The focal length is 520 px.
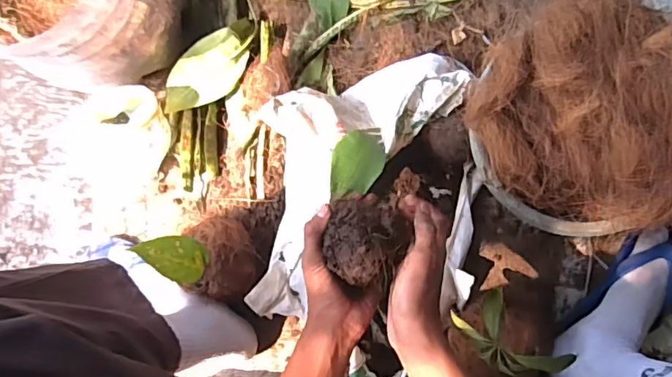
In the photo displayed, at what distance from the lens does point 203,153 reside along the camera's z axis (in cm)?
76.8

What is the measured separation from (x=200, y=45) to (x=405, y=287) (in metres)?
0.49

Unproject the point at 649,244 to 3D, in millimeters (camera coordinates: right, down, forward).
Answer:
(399, 71, 627)

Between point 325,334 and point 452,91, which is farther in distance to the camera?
point 452,91

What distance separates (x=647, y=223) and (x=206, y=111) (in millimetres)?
579

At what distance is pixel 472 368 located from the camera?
0.63m

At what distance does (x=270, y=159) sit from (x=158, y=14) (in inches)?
9.30

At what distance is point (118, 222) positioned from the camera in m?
0.80

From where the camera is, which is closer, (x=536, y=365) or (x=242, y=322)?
(x=536, y=365)

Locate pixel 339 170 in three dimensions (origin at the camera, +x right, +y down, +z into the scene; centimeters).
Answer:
(0.5, -2.0, 60.1)

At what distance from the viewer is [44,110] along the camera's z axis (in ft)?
2.74

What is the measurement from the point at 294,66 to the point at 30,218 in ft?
1.55

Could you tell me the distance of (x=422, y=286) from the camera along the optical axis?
0.43 metres

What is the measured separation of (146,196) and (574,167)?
0.59 metres

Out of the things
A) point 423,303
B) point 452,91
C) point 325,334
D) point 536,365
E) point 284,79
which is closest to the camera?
point 423,303

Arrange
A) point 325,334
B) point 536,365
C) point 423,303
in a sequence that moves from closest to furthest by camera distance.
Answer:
point 423,303, point 325,334, point 536,365

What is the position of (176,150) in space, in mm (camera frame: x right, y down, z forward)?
(-232, -55, 780)

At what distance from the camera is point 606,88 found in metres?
0.48

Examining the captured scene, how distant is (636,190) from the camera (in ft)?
1.55

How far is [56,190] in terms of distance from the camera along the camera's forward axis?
2.703 ft

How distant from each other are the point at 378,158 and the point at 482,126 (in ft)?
0.44

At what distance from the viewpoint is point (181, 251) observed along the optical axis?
64.8 cm

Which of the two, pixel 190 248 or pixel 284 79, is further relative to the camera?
pixel 284 79
